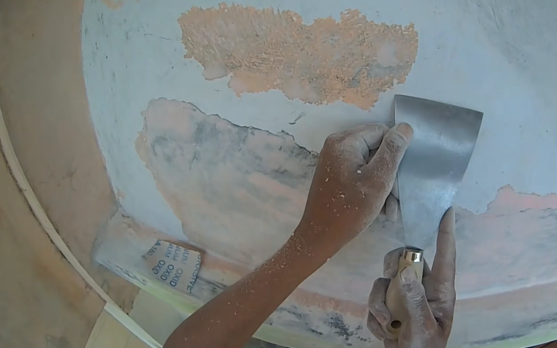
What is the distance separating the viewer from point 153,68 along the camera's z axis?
0.823 feet

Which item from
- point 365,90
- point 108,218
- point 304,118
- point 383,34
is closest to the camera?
point 383,34

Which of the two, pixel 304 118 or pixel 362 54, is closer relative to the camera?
pixel 362 54

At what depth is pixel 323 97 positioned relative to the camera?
21.6cm

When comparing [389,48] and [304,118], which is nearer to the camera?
[389,48]

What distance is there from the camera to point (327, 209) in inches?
7.16

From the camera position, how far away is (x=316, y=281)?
386 millimetres

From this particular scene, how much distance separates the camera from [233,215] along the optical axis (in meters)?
0.349

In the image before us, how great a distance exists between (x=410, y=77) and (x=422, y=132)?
0.145 ft

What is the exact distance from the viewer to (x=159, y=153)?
32.7 cm

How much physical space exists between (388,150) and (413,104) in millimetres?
48

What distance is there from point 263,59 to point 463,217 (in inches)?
9.87

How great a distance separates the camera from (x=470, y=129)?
171 mm

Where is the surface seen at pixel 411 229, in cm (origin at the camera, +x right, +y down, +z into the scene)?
(10.3, 4.3, 19.2)

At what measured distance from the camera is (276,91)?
0.227 metres

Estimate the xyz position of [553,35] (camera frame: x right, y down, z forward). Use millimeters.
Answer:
(198, -117, 104)

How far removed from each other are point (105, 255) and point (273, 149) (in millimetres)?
377

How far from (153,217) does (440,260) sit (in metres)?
0.434

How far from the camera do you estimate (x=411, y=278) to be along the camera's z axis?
17.4cm

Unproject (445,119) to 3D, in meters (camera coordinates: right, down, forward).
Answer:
(0.127, -0.045, 0.179)

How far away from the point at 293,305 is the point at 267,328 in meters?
0.057

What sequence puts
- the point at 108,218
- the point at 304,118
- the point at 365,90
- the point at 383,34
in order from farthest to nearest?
the point at 108,218
the point at 304,118
the point at 365,90
the point at 383,34
